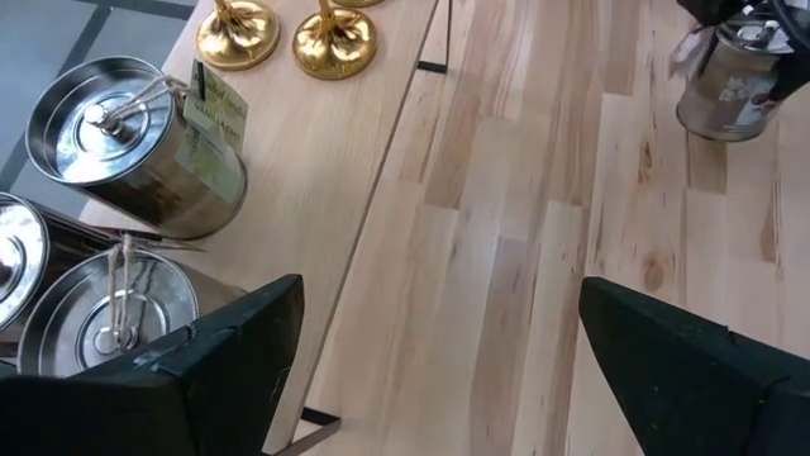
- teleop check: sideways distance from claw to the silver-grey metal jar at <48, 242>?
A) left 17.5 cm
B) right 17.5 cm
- A
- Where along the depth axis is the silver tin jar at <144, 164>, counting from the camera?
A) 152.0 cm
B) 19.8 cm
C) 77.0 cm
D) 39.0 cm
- B
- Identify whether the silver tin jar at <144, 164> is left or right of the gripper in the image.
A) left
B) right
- A
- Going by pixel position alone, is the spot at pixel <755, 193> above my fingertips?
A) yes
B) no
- A
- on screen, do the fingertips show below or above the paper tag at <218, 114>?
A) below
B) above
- A
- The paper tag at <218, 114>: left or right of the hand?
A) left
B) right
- A
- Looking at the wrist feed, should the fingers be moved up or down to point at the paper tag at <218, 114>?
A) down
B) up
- B
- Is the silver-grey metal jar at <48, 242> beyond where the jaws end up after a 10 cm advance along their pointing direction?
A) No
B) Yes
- A
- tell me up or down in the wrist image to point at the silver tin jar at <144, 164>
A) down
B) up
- B
